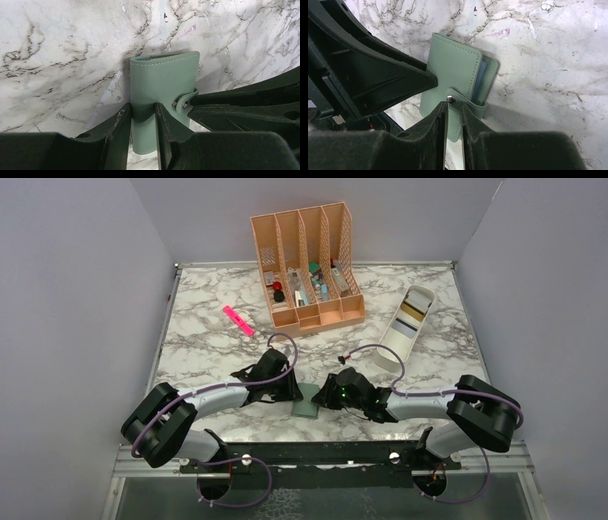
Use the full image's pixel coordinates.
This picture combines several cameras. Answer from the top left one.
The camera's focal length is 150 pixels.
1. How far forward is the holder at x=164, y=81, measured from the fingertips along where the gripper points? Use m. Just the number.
0.012
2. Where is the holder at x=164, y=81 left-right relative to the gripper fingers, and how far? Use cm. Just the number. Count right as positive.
2.0
